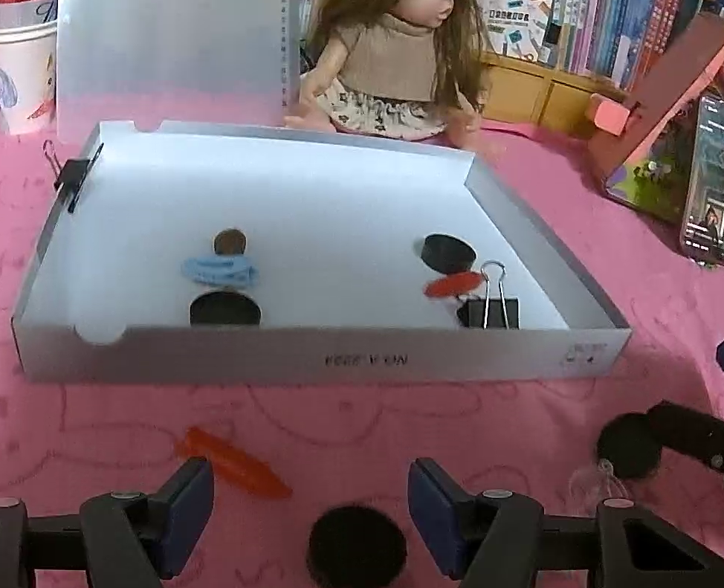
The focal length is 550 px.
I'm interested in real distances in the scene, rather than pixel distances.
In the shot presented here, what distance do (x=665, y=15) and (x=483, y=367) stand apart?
29.41 inches

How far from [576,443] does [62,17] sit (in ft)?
1.576

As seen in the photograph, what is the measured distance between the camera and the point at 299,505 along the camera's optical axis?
7.64 inches

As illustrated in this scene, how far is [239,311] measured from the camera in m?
0.261

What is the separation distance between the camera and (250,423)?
0.717 ft

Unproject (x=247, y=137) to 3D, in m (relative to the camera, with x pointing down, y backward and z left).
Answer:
(-0.117, -0.395, 0.083)

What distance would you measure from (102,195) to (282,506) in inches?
9.43

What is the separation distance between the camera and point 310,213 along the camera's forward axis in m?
0.361

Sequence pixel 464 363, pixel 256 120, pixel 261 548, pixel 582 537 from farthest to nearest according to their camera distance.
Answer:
pixel 256 120
pixel 464 363
pixel 261 548
pixel 582 537

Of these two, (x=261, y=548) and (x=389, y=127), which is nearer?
(x=261, y=548)

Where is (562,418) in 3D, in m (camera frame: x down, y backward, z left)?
(0.061, -0.264, -0.103)

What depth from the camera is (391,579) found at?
0.557ft

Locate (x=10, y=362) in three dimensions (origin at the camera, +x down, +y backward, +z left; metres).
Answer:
(0.028, -0.209, 0.155)

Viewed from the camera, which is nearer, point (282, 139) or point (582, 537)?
point (582, 537)

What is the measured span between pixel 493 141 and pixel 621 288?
0.917 ft

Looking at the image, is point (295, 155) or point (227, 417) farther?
point (295, 155)

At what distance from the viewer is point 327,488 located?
0.203m

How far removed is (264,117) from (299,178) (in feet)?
0.393

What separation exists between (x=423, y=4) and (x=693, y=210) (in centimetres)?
32.6

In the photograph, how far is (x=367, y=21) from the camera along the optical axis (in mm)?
484

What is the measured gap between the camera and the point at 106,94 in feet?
1.358

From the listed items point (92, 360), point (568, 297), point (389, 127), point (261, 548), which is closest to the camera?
point (261, 548)

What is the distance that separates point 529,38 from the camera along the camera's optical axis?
619 mm
